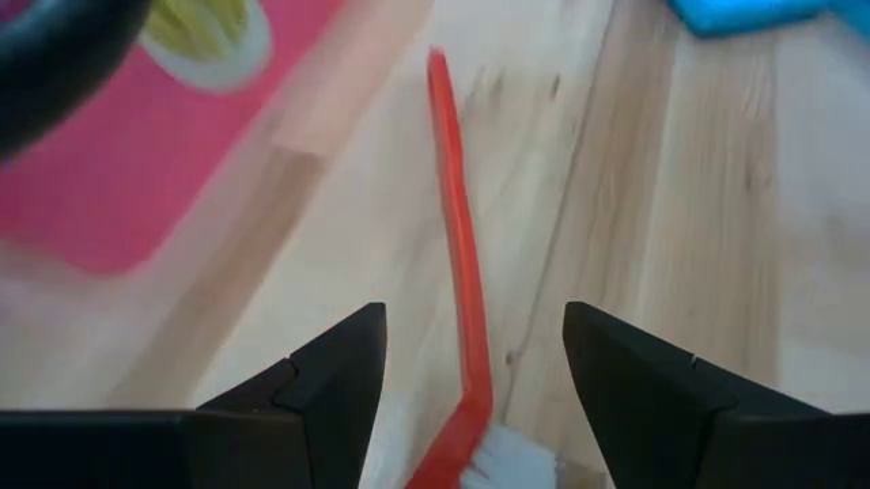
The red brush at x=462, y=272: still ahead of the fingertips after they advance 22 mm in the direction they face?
Yes.
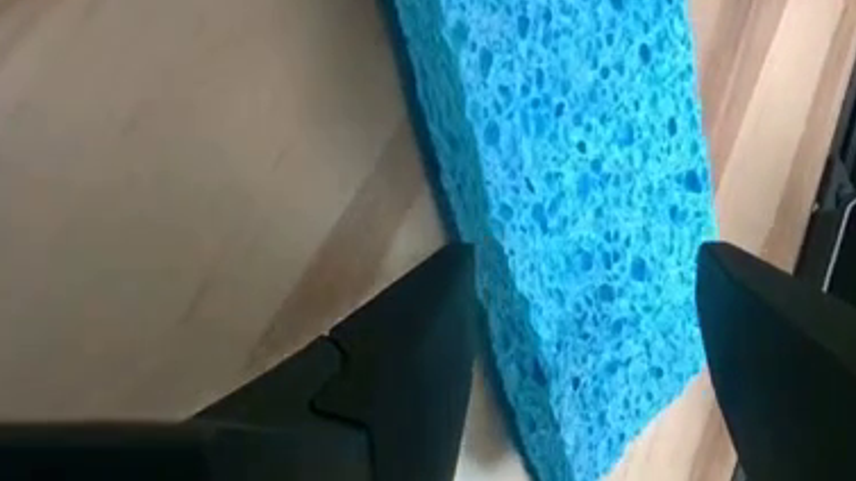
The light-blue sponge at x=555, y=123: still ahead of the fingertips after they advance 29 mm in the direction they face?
No.
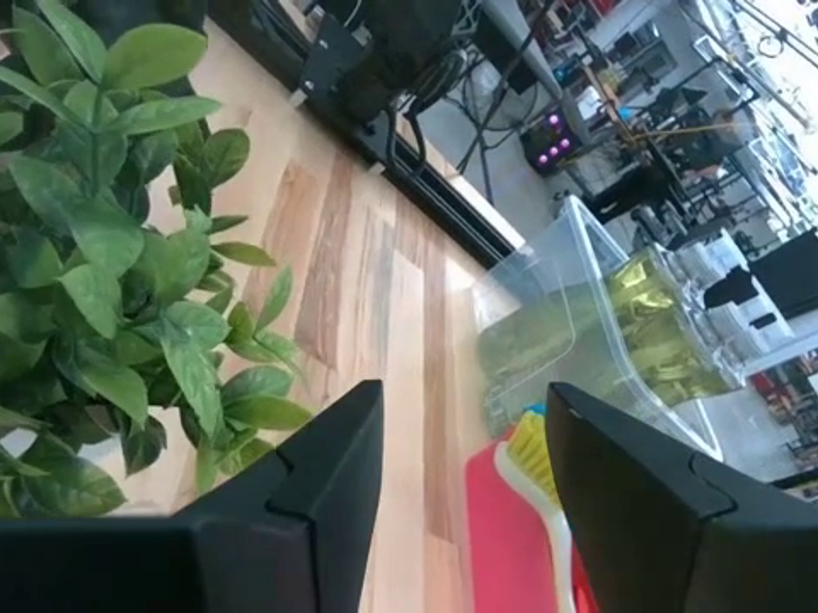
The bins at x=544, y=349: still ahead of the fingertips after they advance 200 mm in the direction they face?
Yes.
